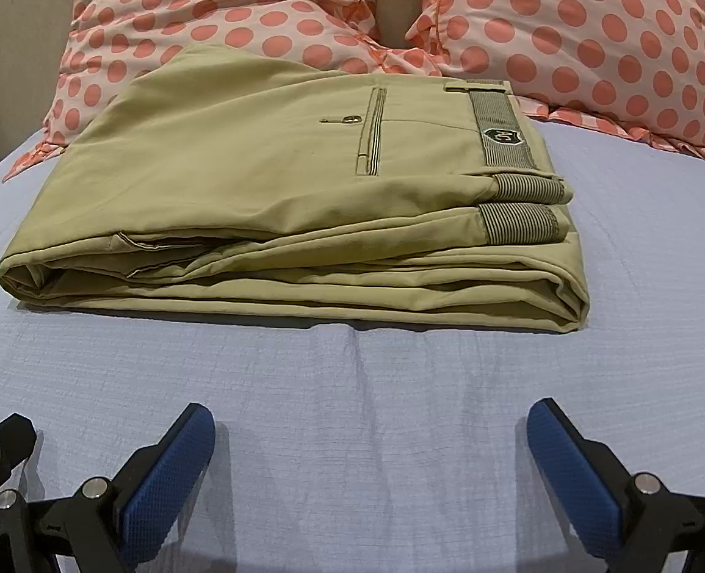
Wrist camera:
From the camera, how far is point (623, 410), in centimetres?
It's about 10 cm away.
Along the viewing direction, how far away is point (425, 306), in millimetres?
Approximately 129 mm.
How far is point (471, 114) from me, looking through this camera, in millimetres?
Point (471, 114) sits about 217 mm away.
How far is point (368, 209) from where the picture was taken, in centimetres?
The depth is 13 cm.
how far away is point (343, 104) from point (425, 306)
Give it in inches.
Straight line: 6 in.
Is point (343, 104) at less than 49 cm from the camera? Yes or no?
yes
